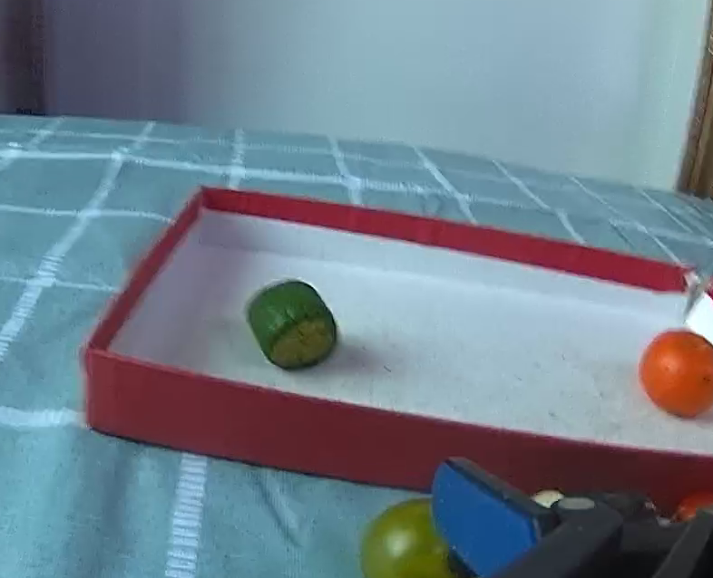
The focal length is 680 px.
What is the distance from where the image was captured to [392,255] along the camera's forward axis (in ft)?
1.267

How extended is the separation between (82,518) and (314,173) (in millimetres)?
405

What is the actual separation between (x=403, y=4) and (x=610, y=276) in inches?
34.48

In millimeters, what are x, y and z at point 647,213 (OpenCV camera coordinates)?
(300, -76, 643)

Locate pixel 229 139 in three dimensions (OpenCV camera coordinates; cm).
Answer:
(-11.7, -14.3, 62.5)

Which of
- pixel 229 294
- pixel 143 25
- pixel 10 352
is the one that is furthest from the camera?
pixel 143 25

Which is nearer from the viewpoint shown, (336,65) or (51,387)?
(51,387)

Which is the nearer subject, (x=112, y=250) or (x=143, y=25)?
(x=112, y=250)

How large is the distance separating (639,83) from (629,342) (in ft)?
2.985

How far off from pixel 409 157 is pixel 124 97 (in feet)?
2.621

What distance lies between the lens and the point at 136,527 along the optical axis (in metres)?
0.188

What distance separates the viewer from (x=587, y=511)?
0.329 feet

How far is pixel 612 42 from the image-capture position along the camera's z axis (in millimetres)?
1085

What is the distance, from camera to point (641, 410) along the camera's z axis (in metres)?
0.301

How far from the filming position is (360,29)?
3.759 ft

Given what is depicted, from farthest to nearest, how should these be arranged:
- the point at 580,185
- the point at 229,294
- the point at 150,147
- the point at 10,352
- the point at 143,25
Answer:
1. the point at 143,25
2. the point at 580,185
3. the point at 150,147
4. the point at 229,294
5. the point at 10,352

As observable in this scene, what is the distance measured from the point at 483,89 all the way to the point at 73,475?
1.094 metres

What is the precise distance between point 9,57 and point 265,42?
50.5cm

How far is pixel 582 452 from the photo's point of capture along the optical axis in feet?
0.700

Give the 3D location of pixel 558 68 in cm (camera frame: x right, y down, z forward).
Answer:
(37.0, -38.4, 112.3)

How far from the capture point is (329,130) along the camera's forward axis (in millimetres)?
1227

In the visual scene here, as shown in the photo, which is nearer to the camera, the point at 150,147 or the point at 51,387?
the point at 51,387

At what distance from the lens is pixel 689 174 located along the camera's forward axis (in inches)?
41.11
